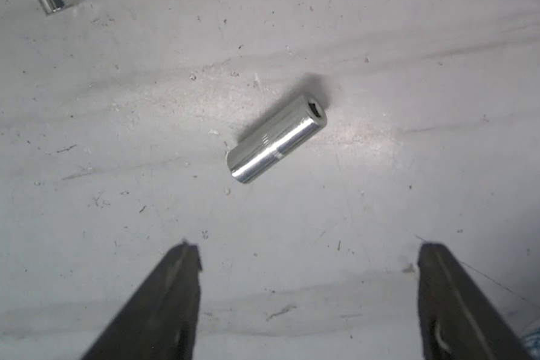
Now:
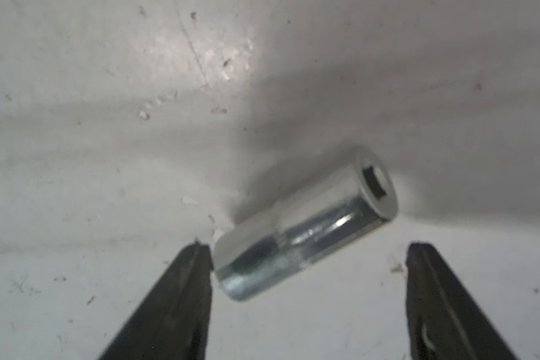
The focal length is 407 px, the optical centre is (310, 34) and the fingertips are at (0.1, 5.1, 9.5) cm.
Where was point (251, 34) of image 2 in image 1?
[254, 31]
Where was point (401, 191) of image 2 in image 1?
[331, 121]
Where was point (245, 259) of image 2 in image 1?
[245, 161]
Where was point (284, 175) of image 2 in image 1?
[268, 112]
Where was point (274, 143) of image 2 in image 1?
[263, 93]
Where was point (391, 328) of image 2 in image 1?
[332, 220]
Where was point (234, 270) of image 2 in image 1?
[239, 166]
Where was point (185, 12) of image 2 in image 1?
[221, 19]
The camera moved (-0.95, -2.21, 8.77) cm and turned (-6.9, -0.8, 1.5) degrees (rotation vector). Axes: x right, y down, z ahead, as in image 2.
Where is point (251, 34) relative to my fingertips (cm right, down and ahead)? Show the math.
Match in image 1: (254, 31)
Lens distortion: small
With the camera's turn undone = (254, 31) rotated by (6.9, 0.8, -1.5) degrees = (259, -17)
Parallax in y = -17 − 34 = -51 px
Pixels from centre = -17 − 34 = -51 px
Depth = (focal length × move down − pixels from centre × move ahead) ÷ parallax = (407 × (-2.21) − (-51) × 8.77) ÷ (-51) = (-899.47 − (-447.27)) ÷ (-51) = -452.2 ÷ (-51) = 8.9 cm
Right of the camera = (x − centre x) × depth ÷ focal length = (251 − 310) × 8.9 ÷ 407 = -1.3 cm
Down from the camera = (y − centre y) × depth ÷ focal length = (34 − 34) × 8.9 ÷ 407 = 0.0 cm
Offset = (right, down, depth) − fingertips = (-1.3, 0.0, 8.9) − (0.1, 5.1, 9.5) = (-1.4, -5.1, -0.6) cm
Between the fingers? no
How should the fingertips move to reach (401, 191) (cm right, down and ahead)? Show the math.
Match in image 1: (331, 121)
Lens distortion: small
With the camera's turn undone = (331, 121) rotated by (6.9, 0.8, -1.5) degrees = (338, 70)
Parallax in y = 70 − 191 = -121 px
Pixels from centre = 70 − 34 = 36 px
Depth = (focal length × move down − pixels from centre × move ahead) ÷ parallax = (407 × (-2.21) − 36 × 8.77) ÷ (-121) = (-899.47 − 315.72) ÷ (-121) = -1215.19 ÷ (-121) = 10.0 cm
Right of the camera ≈ 2.3 cm
Down from the camera ≈ 3.6 cm
Offset = (right, down, depth) − fingertips = (2.3, 3.6, 10.0) − (0.1, 5.1, 9.5) = (2.2, -1.5, 0.5) cm
Between the fingers? maybe
